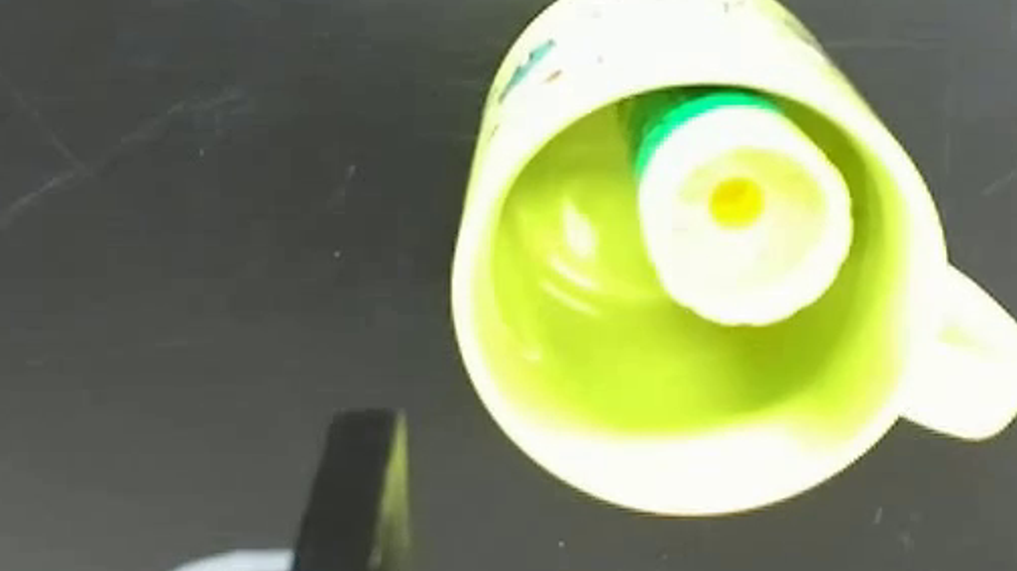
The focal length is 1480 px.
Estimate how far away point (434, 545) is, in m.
0.392
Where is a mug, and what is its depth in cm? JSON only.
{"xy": [681, 471], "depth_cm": 26.8}
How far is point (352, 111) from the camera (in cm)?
34.5
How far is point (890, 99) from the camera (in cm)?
34.2
